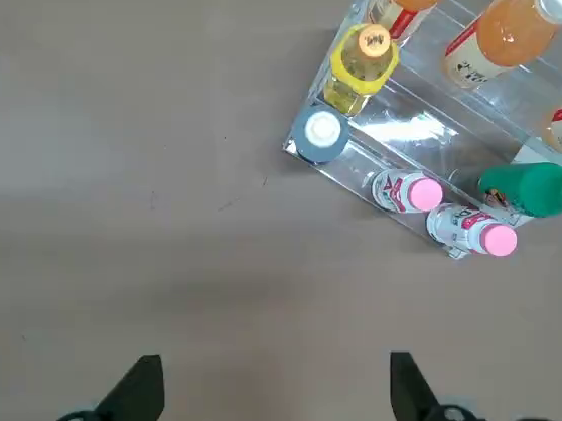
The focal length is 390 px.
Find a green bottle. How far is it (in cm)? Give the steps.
Pixel: (543, 189)
Opposite edges: (550, 163), (550, 215)
Span in the image = 215 - 163 = 52 px
Real span ~ 5.9 cm
Distance from the camera = focal length * real span / span in the image = 390 * 5.9 / 52 = 44.2 cm
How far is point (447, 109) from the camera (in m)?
0.533
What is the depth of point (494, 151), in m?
0.566
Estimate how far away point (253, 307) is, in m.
0.686
